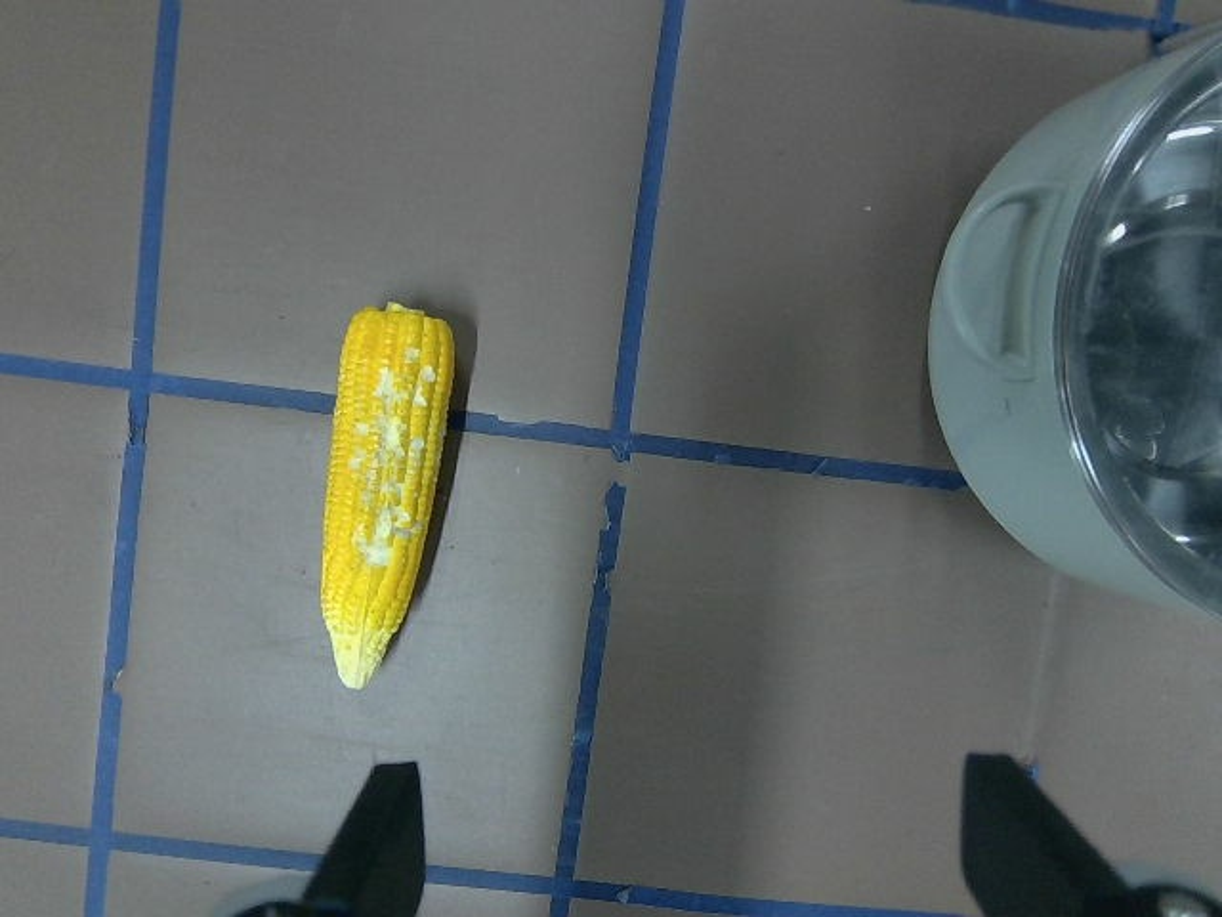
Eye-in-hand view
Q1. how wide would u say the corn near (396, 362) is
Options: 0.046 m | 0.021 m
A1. 0.046 m

